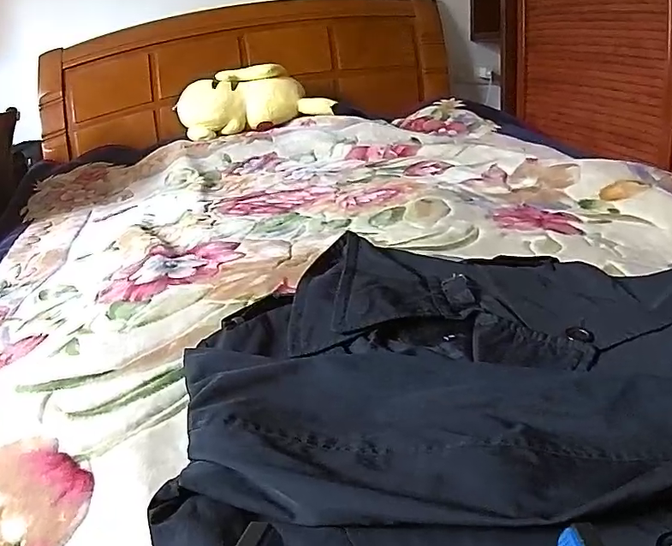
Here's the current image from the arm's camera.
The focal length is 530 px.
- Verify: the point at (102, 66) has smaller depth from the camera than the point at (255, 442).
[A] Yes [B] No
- B
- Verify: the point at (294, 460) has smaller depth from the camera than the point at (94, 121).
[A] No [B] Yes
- B
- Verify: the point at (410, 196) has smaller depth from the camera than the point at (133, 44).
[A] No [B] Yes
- B
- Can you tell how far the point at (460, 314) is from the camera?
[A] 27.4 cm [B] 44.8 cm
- B
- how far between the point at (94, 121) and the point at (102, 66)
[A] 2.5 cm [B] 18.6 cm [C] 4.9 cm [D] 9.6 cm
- B
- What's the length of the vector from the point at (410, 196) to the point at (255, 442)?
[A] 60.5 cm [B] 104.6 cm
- A
